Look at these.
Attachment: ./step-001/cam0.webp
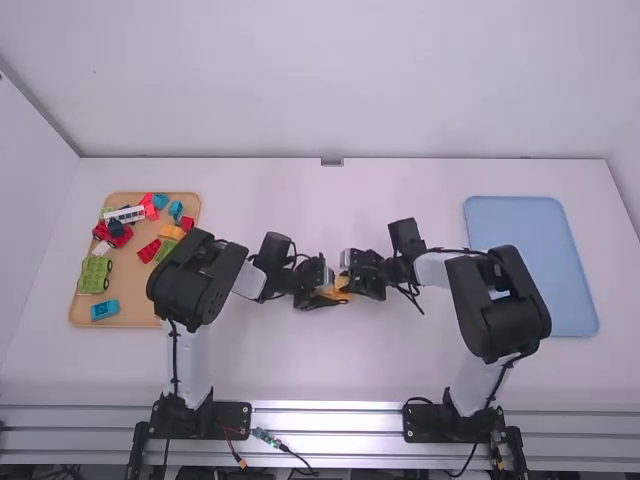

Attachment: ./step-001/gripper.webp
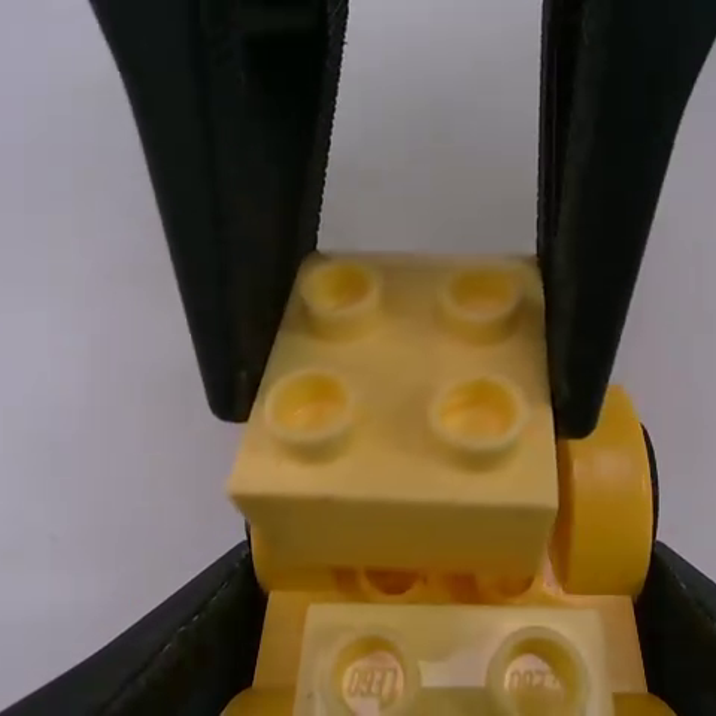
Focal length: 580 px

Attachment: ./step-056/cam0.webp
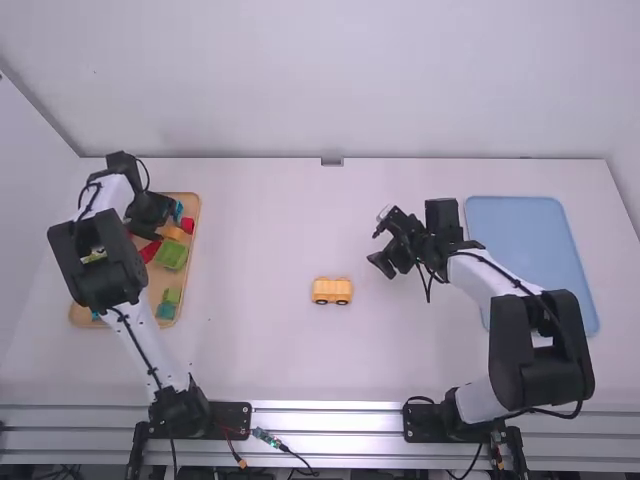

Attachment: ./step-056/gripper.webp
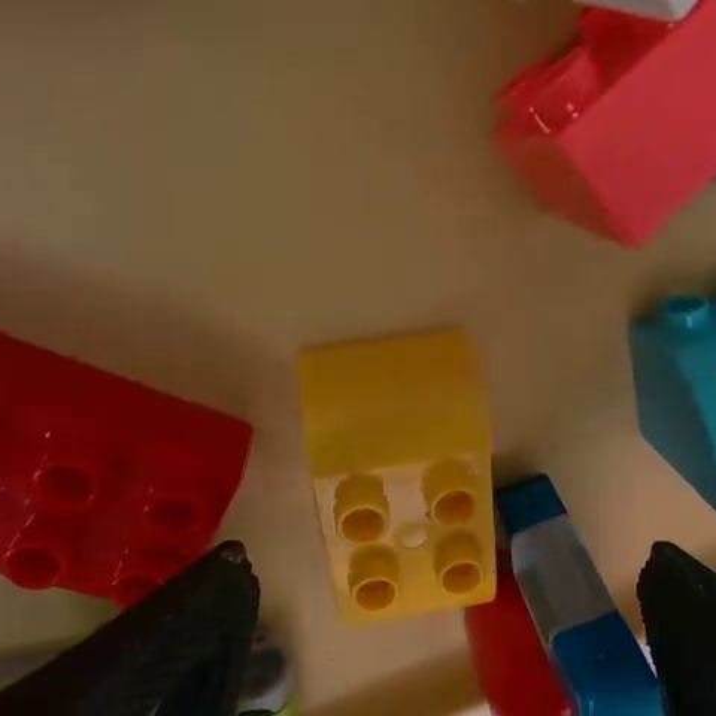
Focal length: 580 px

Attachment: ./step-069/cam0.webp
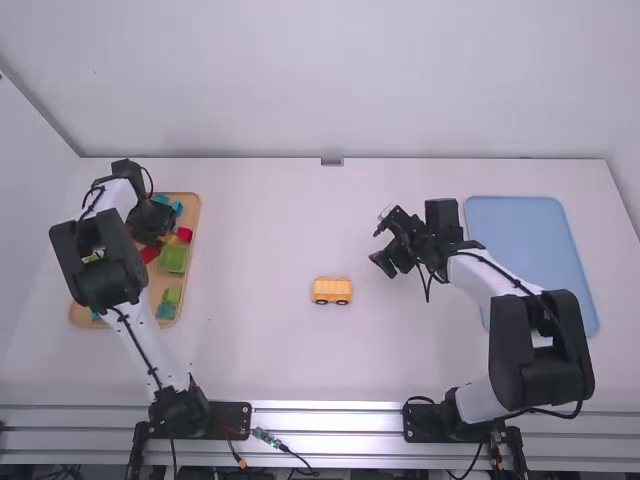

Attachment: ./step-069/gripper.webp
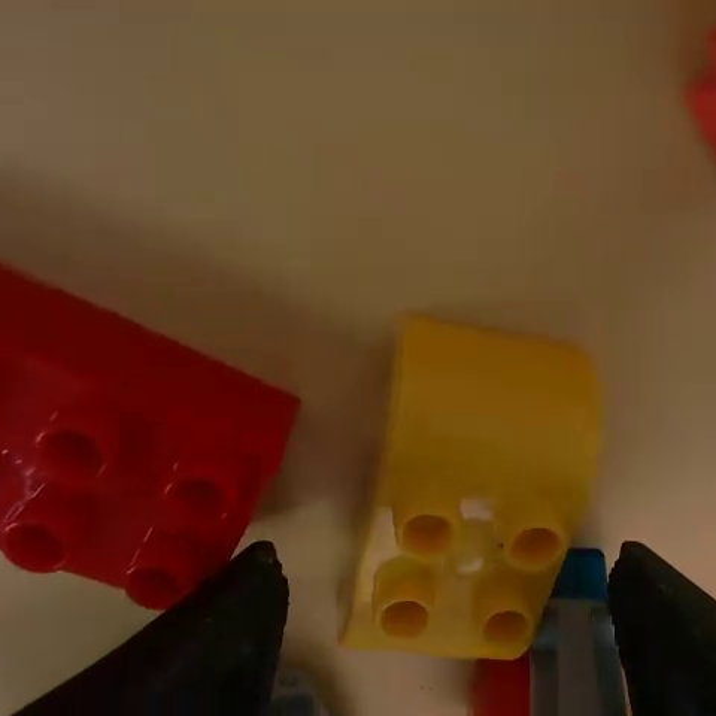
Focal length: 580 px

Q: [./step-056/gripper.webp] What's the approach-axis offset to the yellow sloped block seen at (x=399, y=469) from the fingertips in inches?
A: About 0.4 inches along the axis.
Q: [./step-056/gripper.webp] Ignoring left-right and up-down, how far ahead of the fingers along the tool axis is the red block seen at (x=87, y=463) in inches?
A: The red block seen at (x=87, y=463): 0.2 inches.
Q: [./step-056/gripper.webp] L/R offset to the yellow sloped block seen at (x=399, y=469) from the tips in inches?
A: My estimate is 0.3 inches left.
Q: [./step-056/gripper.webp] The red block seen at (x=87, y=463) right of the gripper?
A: No.
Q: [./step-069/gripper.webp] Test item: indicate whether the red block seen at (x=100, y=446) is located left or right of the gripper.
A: The red block seen at (x=100, y=446)? left.
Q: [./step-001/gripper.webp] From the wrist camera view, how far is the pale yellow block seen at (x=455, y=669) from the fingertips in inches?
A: About 1.4 inches from the pale yellow block seen at (x=455, y=669).
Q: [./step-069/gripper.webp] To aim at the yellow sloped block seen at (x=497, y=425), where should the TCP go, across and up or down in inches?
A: The offset is 0.3 inches right and 1.1 inches up.
